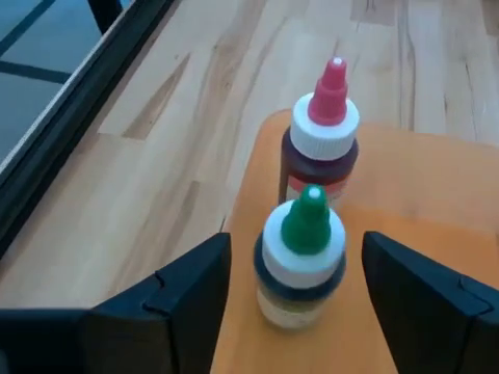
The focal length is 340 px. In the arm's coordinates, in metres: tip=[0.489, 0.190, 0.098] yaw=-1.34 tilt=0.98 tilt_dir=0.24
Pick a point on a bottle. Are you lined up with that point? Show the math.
Bottle: at (320, 145)
Where the gripper would land if lowered straight down: (298, 261)
Offset right in the image ~ 0.012 m
Offset up in the image ~ 0.046 m
Image right, in the arm's axes = (cos(yaw), sin(yaw)) = (cos(-1.34), sin(-1.34)) = (0.229, -0.973)
Image up, in the arm's axes = (-sin(yaw), cos(yaw)) = (0.973, 0.229)
Move = offset right * image right + offset up * image up = 0.012 * (0.229, -0.973) + 0.046 * (0.973, 0.229) = (0.048, -0.001) m
Target = tip + move = (0.489, 0.190) + (0.048, -0.001) = (0.537, 0.189) m
Length of the move = sqrt(0.048**2 + (-0.001)**2) = 0.048 m
Lined up (within 0.02 m)? 0.048 >= 0.02, so no
